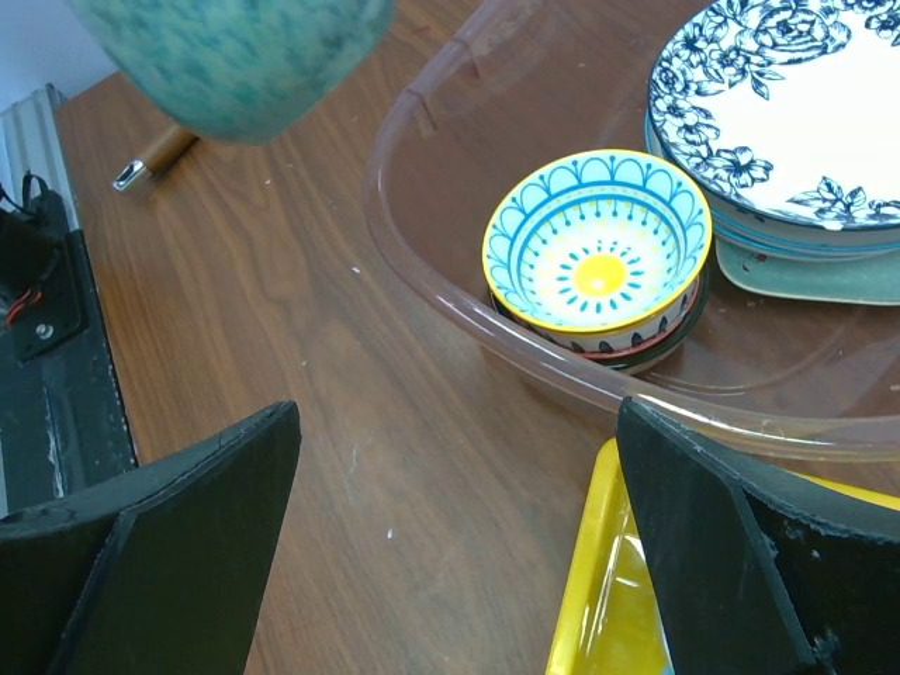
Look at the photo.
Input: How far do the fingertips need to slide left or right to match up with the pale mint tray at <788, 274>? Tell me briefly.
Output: About 203 millimetres to the right, I think.
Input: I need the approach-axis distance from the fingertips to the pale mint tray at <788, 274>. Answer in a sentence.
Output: That'd be 168 millimetres.
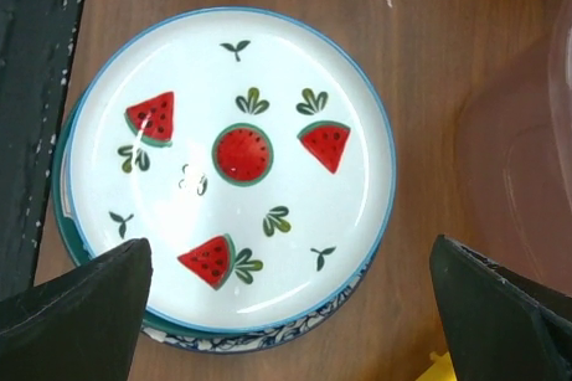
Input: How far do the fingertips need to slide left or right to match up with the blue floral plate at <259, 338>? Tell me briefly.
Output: About 21 millimetres to the left, I think.
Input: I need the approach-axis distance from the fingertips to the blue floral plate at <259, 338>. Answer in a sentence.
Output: That'd be 48 millimetres.
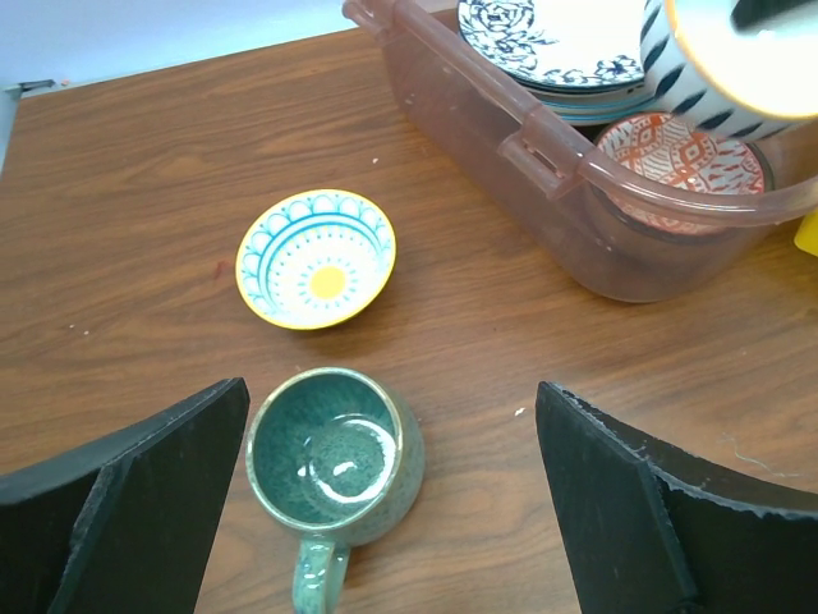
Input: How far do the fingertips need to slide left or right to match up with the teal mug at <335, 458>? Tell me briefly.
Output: About 49 millimetres to the left, I think.
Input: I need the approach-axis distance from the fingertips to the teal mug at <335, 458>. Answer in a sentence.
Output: That'd be 76 millimetres.
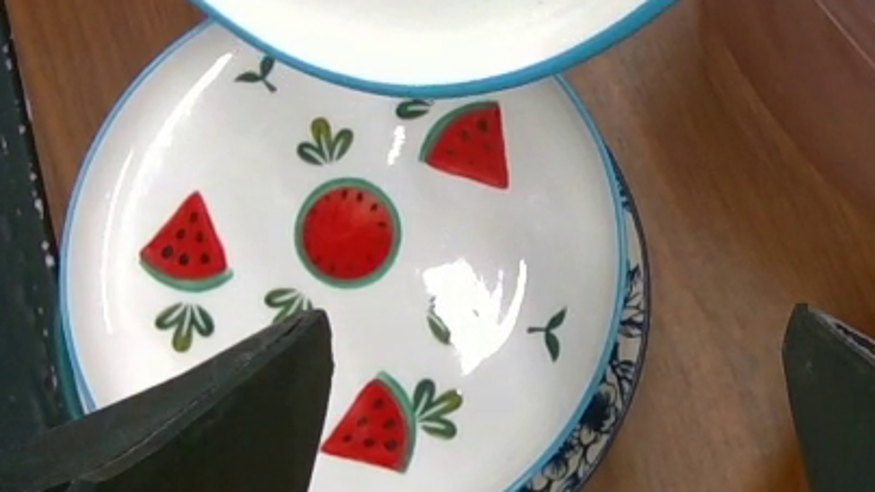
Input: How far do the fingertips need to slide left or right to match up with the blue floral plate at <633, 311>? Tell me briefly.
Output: About 27 millimetres to the right, I think.
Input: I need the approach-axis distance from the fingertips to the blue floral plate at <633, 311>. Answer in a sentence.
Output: That'd be 96 millimetres.
